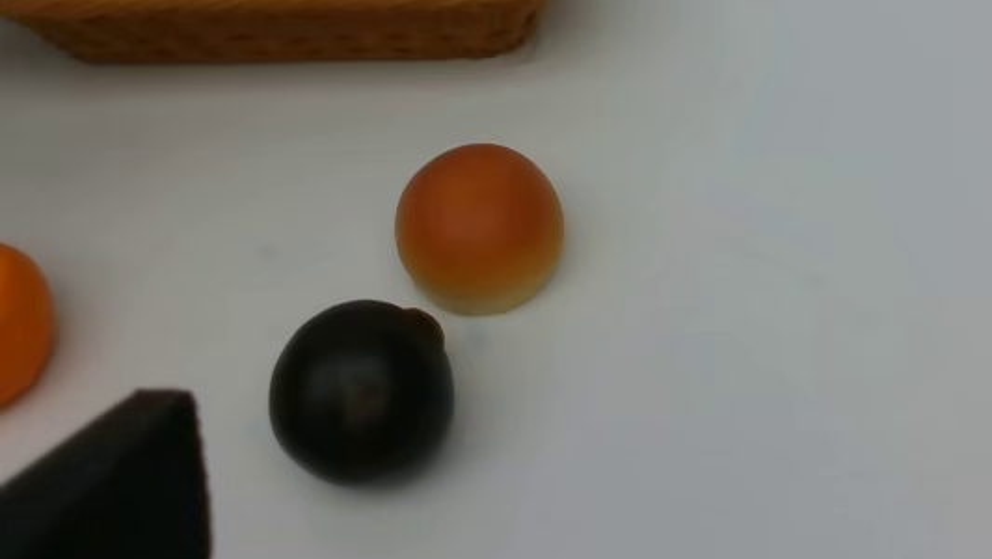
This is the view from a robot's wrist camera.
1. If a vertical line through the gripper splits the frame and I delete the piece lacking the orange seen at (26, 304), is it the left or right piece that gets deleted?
right
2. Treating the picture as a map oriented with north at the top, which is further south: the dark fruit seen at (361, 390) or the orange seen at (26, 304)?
the dark fruit
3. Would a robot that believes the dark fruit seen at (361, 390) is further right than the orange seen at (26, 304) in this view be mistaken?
no
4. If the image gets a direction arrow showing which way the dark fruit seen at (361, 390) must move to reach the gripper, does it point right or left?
right
